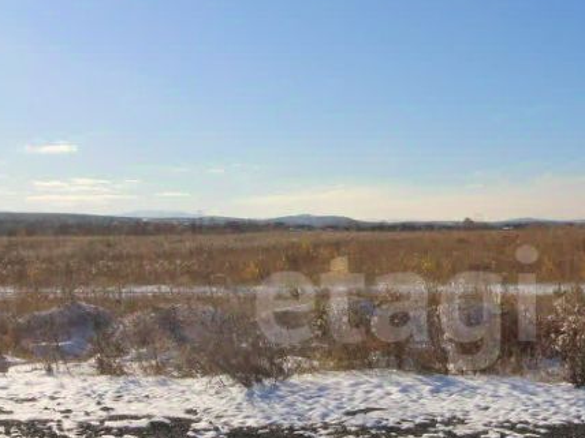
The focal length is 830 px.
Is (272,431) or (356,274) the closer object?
(272,431)

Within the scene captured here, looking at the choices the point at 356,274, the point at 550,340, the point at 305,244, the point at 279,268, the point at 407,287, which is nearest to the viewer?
the point at 550,340

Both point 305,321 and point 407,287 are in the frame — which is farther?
point 407,287

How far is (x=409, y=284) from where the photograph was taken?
52.5 feet

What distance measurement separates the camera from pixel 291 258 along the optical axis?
30082 mm

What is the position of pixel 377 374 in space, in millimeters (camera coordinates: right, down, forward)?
(1107, 1934, 10403)

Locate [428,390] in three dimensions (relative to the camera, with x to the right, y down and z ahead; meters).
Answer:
(1.57, 1.94, 9.35)

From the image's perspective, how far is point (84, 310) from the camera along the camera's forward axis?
52.0 feet

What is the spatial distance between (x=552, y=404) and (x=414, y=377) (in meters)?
2.05

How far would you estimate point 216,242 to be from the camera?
4428 cm

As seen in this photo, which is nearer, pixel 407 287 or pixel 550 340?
pixel 550 340

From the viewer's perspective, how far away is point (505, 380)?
9.87 metres

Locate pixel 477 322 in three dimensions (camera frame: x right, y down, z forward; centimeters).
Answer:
(278, 154, 1213)

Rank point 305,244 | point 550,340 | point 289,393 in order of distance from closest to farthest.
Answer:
1. point 289,393
2. point 550,340
3. point 305,244

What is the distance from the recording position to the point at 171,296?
1806cm

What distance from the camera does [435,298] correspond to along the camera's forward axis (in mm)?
12998

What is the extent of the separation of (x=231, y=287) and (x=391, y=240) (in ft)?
78.0

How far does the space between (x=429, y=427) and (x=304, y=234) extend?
49.7m

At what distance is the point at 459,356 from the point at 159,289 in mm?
10813

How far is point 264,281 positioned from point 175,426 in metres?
13.6

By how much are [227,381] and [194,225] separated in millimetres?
64197

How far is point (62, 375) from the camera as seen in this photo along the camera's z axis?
431 inches

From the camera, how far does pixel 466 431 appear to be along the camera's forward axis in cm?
755
